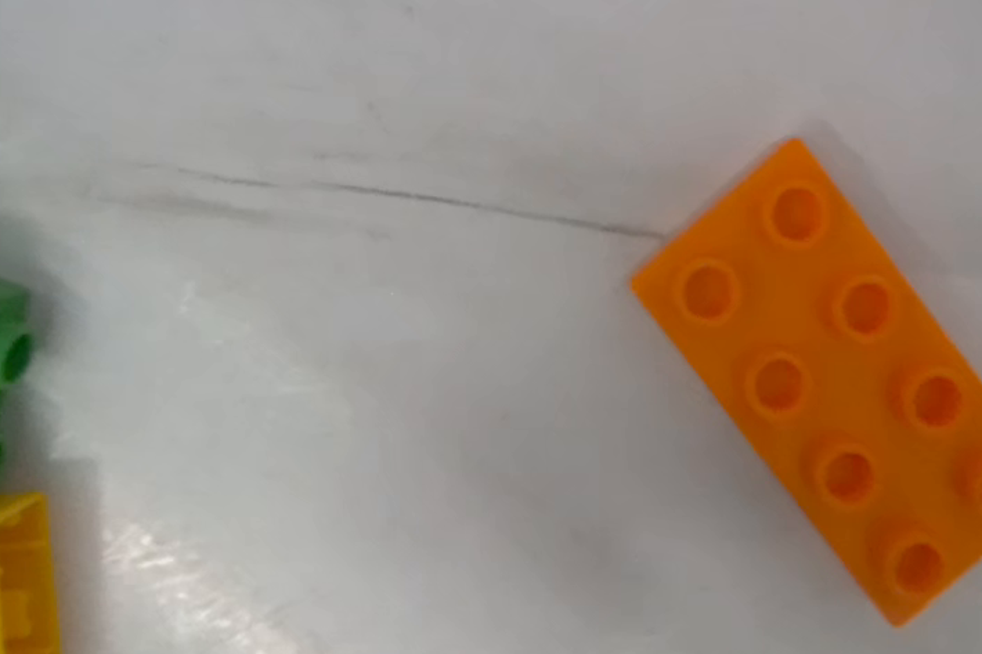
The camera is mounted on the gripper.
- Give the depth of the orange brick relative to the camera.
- 135mm
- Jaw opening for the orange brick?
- 31mm
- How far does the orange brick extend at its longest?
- 63mm
